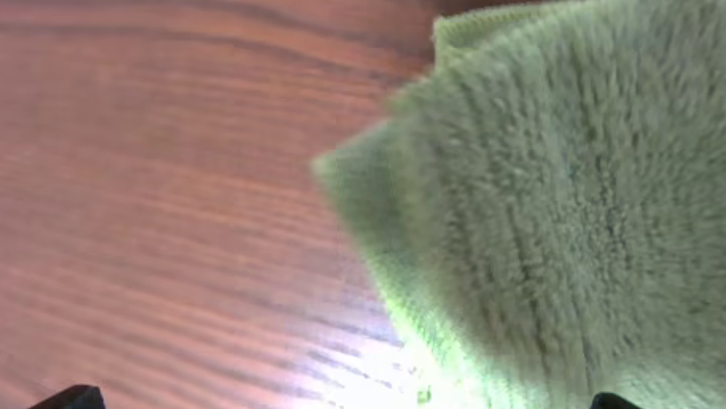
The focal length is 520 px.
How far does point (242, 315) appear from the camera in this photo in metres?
0.231

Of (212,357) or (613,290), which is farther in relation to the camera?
(212,357)

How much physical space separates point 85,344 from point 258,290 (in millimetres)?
105

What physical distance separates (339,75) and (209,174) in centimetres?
7.4

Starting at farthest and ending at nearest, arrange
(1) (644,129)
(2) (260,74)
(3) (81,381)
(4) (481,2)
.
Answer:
(3) (81,381), (2) (260,74), (4) (481,2), (1) (644,129)

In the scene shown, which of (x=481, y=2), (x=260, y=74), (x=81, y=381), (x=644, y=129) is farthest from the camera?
(x=81, y=381)

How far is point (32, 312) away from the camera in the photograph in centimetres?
26.3

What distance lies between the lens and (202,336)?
237 mm

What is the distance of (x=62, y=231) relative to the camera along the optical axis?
0.256 metres

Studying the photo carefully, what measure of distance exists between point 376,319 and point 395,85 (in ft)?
0.315

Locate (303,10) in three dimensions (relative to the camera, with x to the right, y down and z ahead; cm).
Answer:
(-2.5, -8.1, 22.0)

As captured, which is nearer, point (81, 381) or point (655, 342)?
point (655, 342)

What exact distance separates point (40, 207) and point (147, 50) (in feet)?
0.332

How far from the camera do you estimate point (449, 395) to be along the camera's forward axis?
0.121 metres

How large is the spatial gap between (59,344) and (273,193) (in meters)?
0.147

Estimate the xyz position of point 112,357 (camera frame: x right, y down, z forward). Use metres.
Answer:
(-0.127, 0.077, 0.251)

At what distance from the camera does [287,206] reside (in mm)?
224

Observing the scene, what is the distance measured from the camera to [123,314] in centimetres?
24.8

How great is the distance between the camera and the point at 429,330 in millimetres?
118

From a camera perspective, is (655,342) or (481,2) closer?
(655,342)

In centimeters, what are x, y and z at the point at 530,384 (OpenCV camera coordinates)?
(3.8, 4.0, 11.5)

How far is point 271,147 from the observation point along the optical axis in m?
0.225
